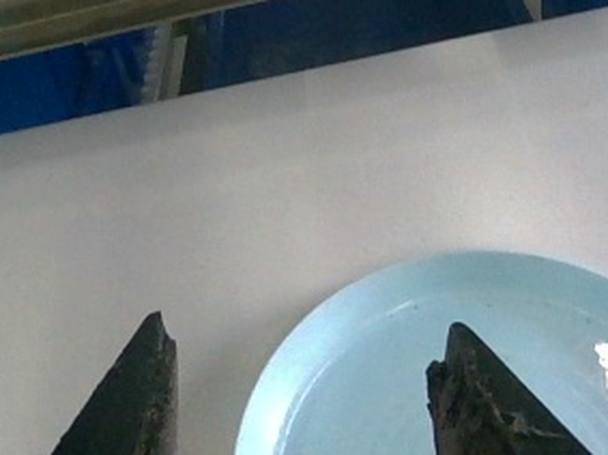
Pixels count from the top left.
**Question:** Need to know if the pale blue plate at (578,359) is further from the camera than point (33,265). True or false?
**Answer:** False.

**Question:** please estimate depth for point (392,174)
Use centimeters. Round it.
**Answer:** That's 44cm.

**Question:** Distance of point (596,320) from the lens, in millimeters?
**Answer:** 358mm or so.

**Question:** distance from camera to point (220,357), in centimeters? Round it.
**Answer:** I'd estimate 39cm.

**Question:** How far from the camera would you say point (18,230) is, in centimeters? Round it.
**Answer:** 46cm or so.

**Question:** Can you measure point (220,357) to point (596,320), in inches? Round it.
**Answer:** I'd say 6in.

